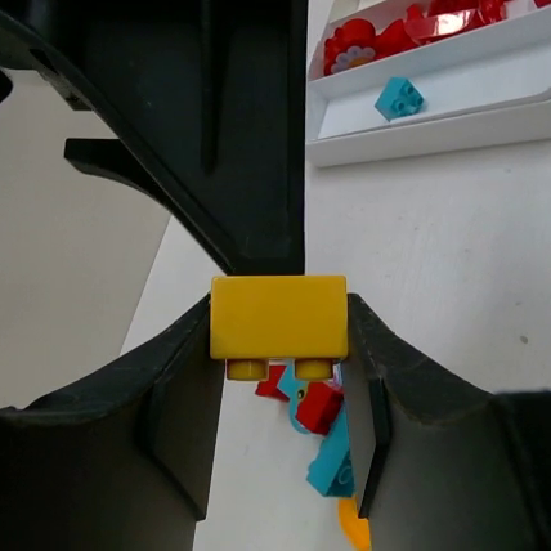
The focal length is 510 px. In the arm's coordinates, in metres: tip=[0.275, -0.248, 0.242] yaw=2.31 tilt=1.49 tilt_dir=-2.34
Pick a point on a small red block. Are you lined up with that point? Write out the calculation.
Small red block: pixel (267, 390)
Where the gripper would land, going straight down: (546, 435)
Gap right in the image ≈ -0.195 m
Gap up in the image ≈ 0.060 m
Image right, in the arm's axes = (cos(yaw), sin(yaw)) = (cos(2.31), sin(2.31)) = (-0.674, 0.739)
Image up, in the arm's axes = (-sin(yaw), cos(yaw)) = (-0.739, -0.674)
Move = gap right · image right + gap up · image up = -0.195 · (-0.674, 0.739) + 0.060 · (-0.739, -0.674) = (0.087, -0.185) m
Goal = tip + move = (0.275, -0.248) + (0.087, -0.185) = (0.362, -0.433) m
Length of the move = √(0.087² + (-0.185)²) = 0.204 m
Lined up (within 0.02 m)? 0.204 ≥ 0.02, so no
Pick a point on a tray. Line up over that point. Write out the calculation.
Tray: pixel (507, 81)
Where the gripper would land, going straight down: (546, 435)
Gap right in the image ≈ 0.046 m, after correcting for the viewing angle (in raw pixels, the point is left of the landing spot)
Gap up in the image ≈ 0.264 m
Image right, in the arm's axes = (cos(yaw), sin(yaw)) = (cos(2.31), sin(2.31)) = (-0.674, 0.739)
Image up, in the arm's axes = (-sin(yaw), cos(yaw)) = (-0.739, -0.674)
Move = gap right · image right + gap up · image up = 0.046 · (-0.674, 0.739) + 0.264 · (-0.739, -0.674) = (-0.226, -0.144) m
Goal = tip + move = (0.275, -0.248) + (-0.226, -0.144) = (0.049, -0.392) m
Length of the move = √((-0.226)² + (-0.144)²) = 0.268 m
Lined up already (within 0.02 m)? 0.268 ≥ 0.02, so no
